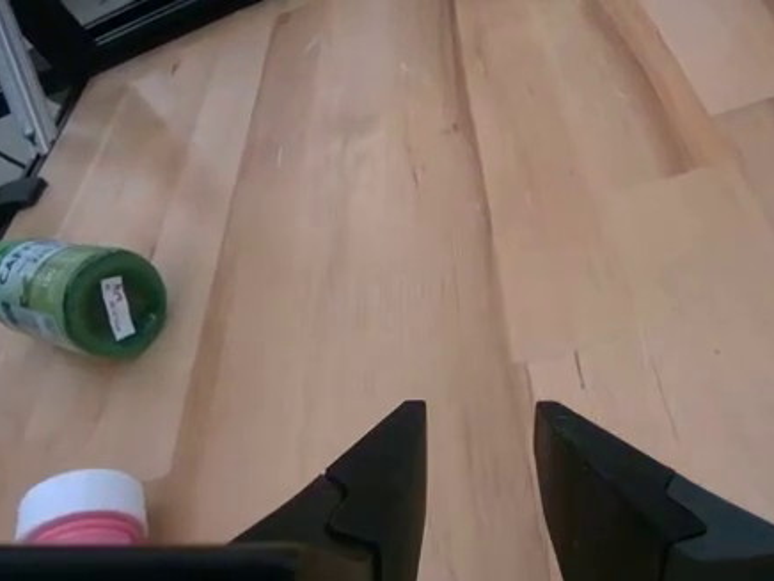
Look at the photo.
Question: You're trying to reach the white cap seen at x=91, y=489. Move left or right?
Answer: Left.

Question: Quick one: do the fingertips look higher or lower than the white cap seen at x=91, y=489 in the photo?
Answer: Higher.

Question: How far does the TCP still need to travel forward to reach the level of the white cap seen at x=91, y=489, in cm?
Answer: 6.0 centimeters.

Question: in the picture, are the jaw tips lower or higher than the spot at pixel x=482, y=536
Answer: Higher.

